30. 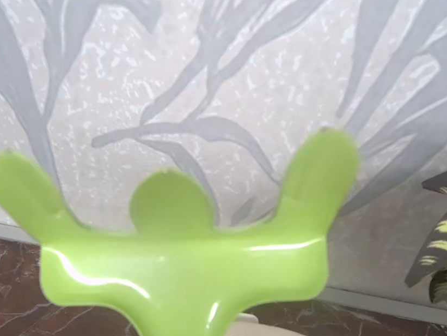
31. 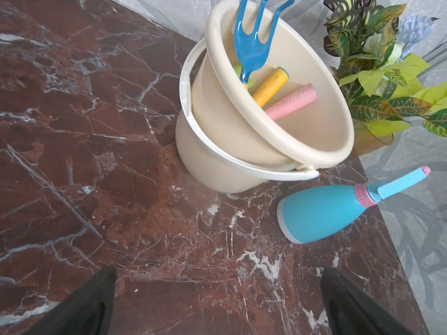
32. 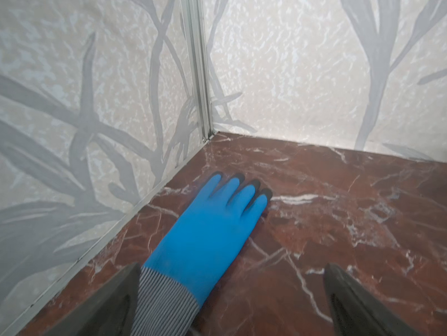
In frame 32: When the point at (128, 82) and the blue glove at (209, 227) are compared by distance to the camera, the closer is the blue glove at (209, 227).
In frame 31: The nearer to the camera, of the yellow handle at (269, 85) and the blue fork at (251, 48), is the blue fork.
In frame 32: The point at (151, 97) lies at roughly 14.9 inches from the camera.
